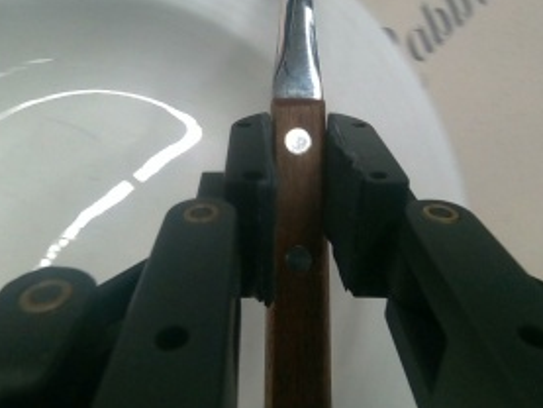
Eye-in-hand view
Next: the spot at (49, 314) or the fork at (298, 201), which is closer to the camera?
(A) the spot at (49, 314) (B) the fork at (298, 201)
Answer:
A
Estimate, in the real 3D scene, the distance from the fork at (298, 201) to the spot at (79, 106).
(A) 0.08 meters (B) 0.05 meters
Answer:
A
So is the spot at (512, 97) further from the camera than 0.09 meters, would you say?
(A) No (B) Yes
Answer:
B
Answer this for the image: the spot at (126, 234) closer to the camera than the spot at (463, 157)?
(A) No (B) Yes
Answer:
B
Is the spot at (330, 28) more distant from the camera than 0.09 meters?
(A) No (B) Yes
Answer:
B
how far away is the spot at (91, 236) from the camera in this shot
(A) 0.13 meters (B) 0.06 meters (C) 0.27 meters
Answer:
A
